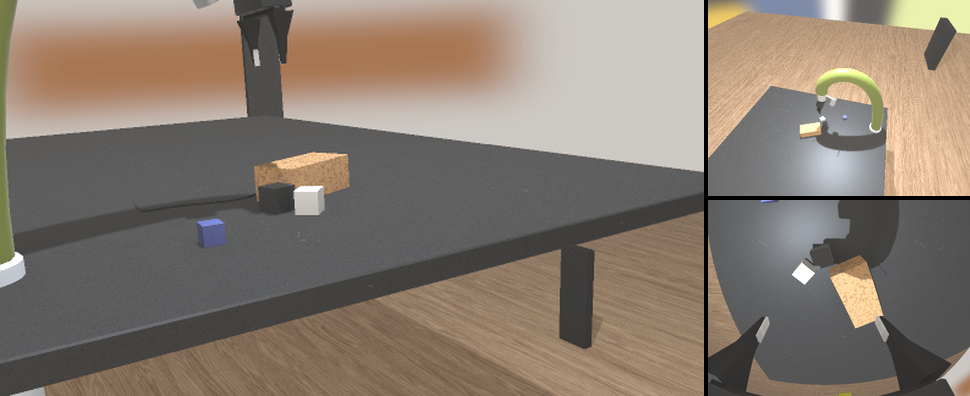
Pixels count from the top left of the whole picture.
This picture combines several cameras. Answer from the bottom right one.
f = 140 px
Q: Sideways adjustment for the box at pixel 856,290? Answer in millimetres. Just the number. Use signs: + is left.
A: -69
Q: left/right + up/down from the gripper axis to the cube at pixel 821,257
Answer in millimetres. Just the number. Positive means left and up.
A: (+1, +16)
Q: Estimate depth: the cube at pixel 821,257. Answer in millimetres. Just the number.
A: 250
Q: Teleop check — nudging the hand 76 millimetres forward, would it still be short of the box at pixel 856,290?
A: yes
